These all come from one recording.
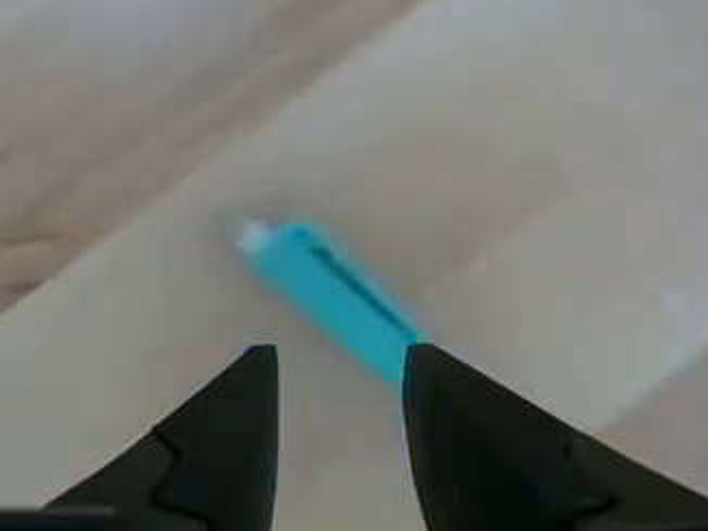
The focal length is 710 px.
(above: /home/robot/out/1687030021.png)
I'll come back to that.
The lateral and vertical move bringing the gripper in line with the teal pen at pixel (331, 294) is 0.1 cm left and 0.6 cm up.
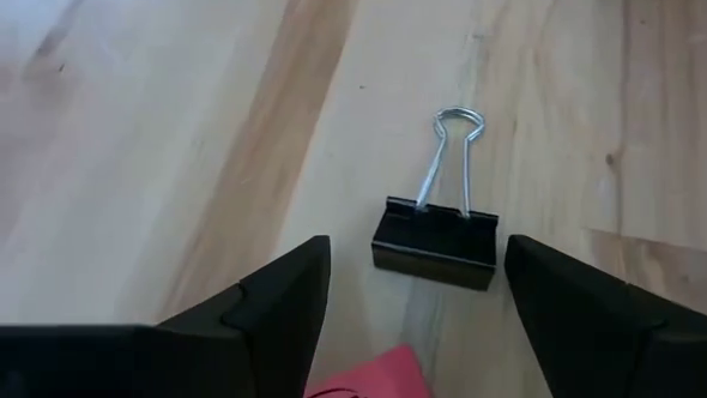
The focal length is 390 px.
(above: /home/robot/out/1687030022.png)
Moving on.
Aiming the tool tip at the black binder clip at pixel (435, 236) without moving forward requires 0.4 cm right and 0.6 cm up.
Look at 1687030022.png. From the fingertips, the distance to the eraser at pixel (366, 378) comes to 3.5 cm.
